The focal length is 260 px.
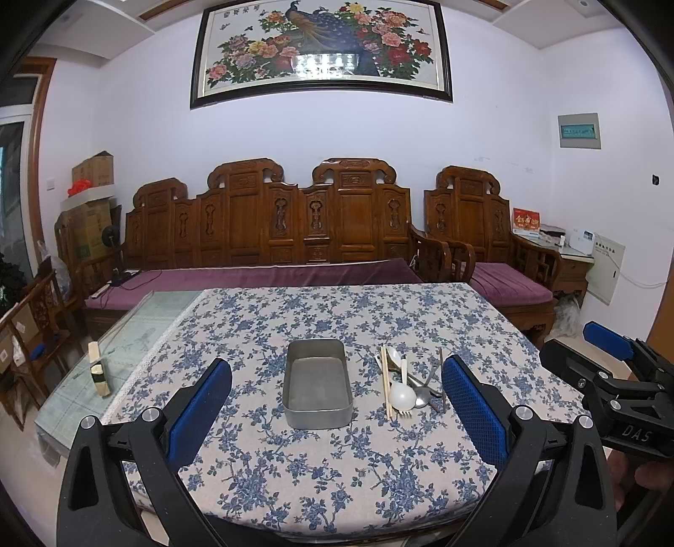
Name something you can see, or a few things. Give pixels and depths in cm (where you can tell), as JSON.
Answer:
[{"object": "framed peacock painting", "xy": [320, 51]}, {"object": "grey metal tin", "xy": [317, 384], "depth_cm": 51.1}, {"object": "long bench", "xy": [270, 236], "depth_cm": 155.3}, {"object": "table", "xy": [261, 471], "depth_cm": 31.7}, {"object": "small yellowish block", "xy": [98, 370]}, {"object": "white spoon", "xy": [401, 394], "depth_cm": 45.0}]

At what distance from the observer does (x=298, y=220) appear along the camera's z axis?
5.076ft

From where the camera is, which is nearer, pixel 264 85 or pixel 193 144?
pixel 264 85

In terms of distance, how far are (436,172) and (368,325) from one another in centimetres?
131.0

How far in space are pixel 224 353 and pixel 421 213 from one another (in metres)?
1.48

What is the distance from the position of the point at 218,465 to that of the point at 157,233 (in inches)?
69.29

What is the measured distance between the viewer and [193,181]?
148.7 cm

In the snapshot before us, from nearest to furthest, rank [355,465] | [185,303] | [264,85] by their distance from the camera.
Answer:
1. [355,465]
2. [185,303]
3. [264,85]

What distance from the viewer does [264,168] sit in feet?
4.80

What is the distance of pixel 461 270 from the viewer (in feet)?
3.86

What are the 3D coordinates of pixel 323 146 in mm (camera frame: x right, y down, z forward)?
(-83, -878, 1454)

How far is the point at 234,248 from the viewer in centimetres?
155.1

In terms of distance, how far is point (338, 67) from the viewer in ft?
4.05

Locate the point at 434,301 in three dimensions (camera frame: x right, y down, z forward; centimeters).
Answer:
(33.6, 5.1, 85.1)

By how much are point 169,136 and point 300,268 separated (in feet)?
4.60

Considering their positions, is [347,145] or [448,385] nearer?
[448,385]

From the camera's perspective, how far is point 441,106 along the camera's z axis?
133.6cm

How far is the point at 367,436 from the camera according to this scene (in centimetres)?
39.0
